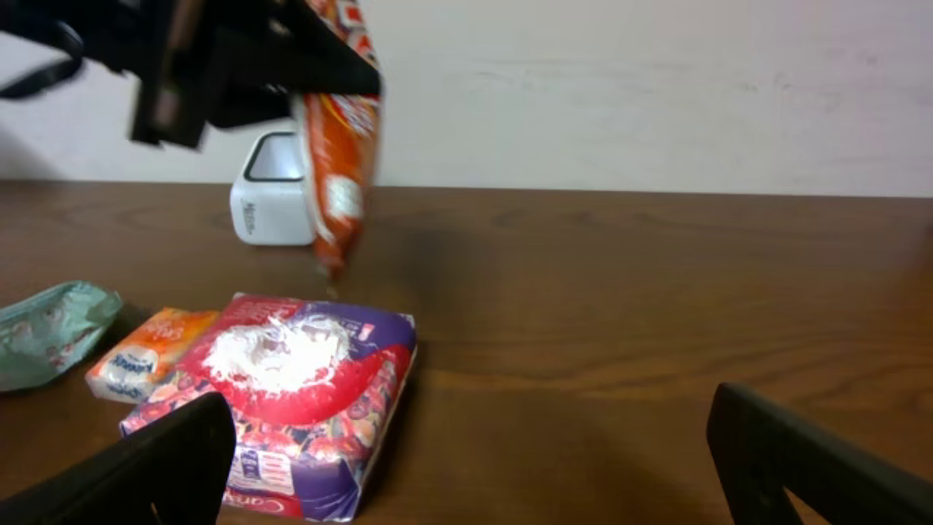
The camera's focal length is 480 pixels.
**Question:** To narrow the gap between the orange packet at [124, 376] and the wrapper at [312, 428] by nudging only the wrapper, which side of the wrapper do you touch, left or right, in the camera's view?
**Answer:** right

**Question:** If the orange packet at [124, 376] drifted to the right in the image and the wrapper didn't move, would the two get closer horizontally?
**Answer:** yes

